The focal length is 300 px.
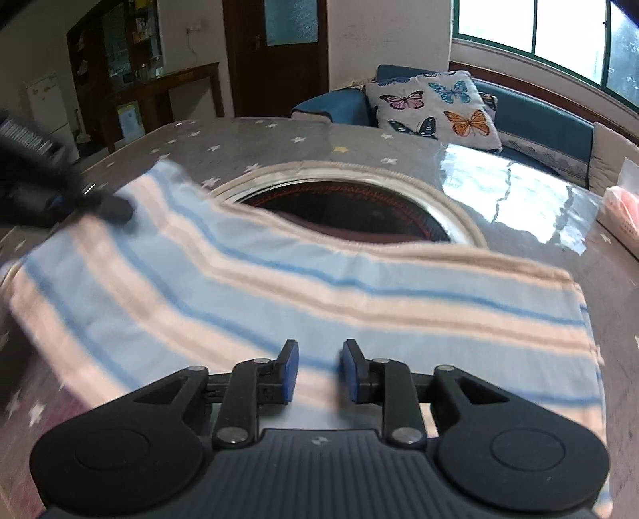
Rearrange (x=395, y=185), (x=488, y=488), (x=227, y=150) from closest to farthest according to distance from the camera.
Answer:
(x=488, y=488) < (x=395, y=185) < (x=227, y=150)

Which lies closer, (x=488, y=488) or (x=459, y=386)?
(x=488, y=488)

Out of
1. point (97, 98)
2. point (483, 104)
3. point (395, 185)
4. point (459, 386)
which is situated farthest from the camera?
point (97, 98)

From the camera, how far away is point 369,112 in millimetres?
1366

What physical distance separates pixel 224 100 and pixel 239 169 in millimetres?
2291

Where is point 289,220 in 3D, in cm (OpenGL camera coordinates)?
(-2.7, 5.3, -27.3)

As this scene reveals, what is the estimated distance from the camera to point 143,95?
1.449m

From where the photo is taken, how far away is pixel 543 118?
43.58 inches

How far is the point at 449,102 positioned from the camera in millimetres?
1135

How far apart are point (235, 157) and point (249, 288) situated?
0.272 metres

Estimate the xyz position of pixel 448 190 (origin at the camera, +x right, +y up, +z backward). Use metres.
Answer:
(0.148, 0.098, -0.306)

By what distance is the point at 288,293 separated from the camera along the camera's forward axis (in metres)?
0.198

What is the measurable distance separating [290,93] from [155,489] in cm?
245.2

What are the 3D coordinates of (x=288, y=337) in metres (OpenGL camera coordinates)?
(-0.018, -0.035, -0.172)

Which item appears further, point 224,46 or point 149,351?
point 224,46

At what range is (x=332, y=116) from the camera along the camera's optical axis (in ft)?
3.593

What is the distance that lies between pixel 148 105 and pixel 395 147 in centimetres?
191.5

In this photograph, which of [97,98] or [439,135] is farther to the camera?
[97,98]

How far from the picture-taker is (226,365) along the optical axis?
147 millimetres

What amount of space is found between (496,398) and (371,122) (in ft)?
5.178

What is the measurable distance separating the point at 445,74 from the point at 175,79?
68.97 inches

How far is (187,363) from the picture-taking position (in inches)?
5.70

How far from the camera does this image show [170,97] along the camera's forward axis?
2.212m
